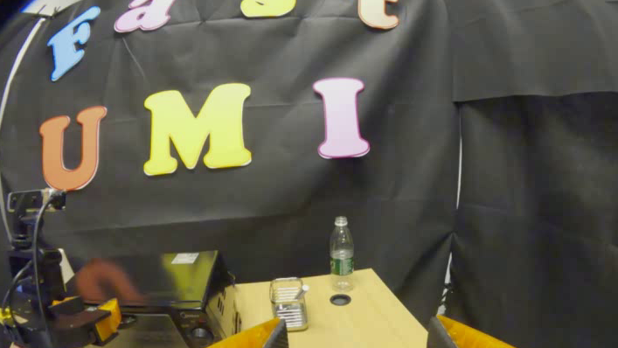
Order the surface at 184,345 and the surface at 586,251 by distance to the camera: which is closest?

The surface at 184,345, I think.

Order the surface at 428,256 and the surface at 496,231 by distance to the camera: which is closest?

The surface at 496,231, I think.

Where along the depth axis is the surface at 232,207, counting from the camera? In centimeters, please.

I'd say 87 cm.

